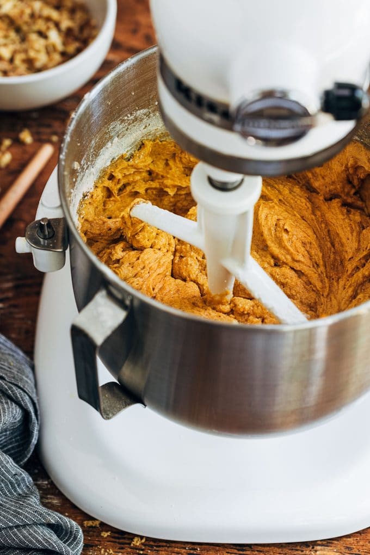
- Distance of the metal trim band on mixer near column 252, row 162 from the lens? (in centimeters)
= 69.5
- Camera distance of the mixing bowl handle? (in centimeters)
= 75.9
- Point column 275, row 396 or point column 301, row 282, which one's closer?
= point column 275, row 396
- Now determine: point column 207, row 359 or point column 352, row 100, which is farther from the camera?
= point column 207, row 359
- Give me the direct distance from the mixing bowl handle near column 89, row 350 to the metal trim band on mixer near column 252, row 162. (in centimeters)
= 17.6
- how far is it point column 207, row 359 to point column 301, row 282
(in centimeters)
= 20.0
- What is the Euclidean distance between point column 275, row 396 and point column 352, row 100? (in centimeters)
= 25.1
